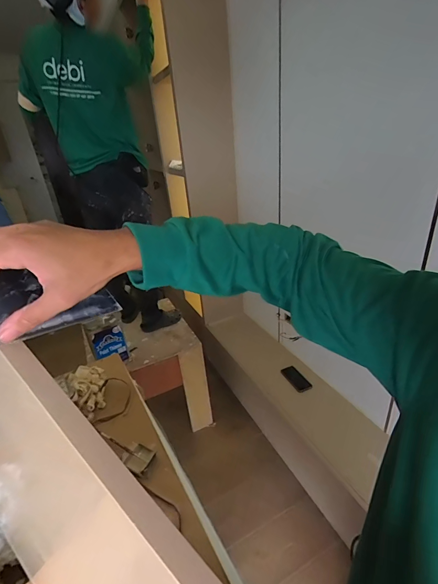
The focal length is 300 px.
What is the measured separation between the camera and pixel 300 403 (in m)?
1.42

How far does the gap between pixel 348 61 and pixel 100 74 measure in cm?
133.9

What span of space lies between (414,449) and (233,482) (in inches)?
60.00

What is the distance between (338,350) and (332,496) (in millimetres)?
1236

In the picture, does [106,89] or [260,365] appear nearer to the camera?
[106,89]

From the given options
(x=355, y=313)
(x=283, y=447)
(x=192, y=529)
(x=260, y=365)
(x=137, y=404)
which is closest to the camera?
(x=355, y=313)

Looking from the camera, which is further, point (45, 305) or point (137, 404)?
point (137, 404)

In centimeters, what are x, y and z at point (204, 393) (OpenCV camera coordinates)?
(-8.3, 57.7, 171.8)

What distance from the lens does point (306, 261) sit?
357 mm

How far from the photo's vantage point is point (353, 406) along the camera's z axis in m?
1.36

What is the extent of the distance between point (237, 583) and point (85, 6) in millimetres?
1725

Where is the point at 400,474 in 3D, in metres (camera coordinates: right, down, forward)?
(0.177, 0.178, 0.296)

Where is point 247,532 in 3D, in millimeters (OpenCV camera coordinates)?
(126, 1068, 1350)

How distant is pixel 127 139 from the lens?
1349 millimetres

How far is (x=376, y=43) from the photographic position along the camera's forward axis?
0.586ft

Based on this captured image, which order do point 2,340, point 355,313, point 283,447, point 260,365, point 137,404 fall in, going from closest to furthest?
1. point 2,340
2. point 355,313
3. point 137,404
4. point 283,447
5. point 260,365

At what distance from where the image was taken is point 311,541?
4.205 feet

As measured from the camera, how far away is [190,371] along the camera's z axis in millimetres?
1631

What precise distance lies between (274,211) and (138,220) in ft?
2.56

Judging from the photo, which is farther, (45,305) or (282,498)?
(282,498)

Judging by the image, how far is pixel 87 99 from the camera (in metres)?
1.21

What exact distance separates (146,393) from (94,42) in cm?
155.7

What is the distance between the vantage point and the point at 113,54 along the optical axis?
4.100 feet
